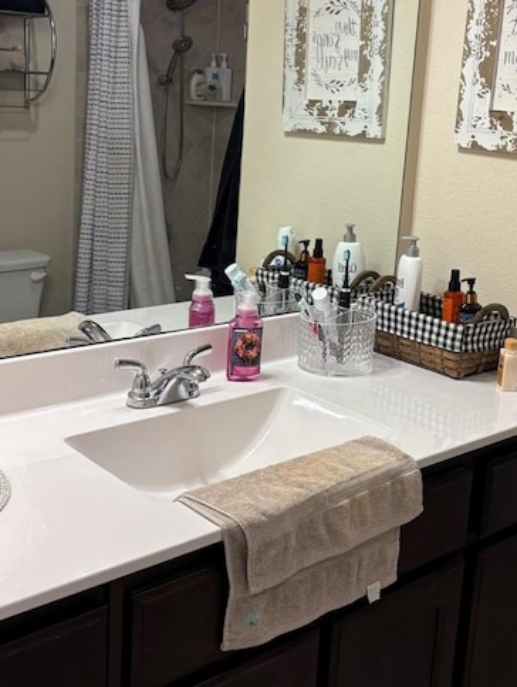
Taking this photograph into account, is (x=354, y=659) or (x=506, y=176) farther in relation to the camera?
(x=506, y=176)

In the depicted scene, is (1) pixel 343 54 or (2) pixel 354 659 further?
(1) pixel 343 54

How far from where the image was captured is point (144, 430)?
1620mm

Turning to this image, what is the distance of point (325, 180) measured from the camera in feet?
6.97

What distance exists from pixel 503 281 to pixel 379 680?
0.91 meters

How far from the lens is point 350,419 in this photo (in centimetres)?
172

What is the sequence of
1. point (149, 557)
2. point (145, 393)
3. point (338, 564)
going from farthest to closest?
point (145, 393) > point (338, 564) > point (149, 557)

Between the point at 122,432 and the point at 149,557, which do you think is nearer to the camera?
the point at 149,557

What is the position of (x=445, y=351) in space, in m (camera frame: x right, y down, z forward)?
(0.40, 0.02, 1.96)

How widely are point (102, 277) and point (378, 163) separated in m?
0.77

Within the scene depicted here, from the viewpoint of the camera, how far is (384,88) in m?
2.10

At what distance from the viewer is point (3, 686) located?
1104 mm

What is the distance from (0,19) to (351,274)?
99cm

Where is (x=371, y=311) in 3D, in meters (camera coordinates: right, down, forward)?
(0.25, -0.07, 1.99)

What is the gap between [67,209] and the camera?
5.42 ft

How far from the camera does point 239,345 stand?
1856mm

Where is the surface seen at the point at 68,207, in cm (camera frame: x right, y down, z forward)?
(-34, -24, 165)

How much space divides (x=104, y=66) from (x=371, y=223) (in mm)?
811

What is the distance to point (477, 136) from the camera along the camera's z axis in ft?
6.63

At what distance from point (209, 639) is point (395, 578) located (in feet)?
1.24

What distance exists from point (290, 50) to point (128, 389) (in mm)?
819

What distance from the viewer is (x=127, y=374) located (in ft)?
5.86

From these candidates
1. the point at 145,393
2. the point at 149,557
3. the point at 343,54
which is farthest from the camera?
the point at 343,54
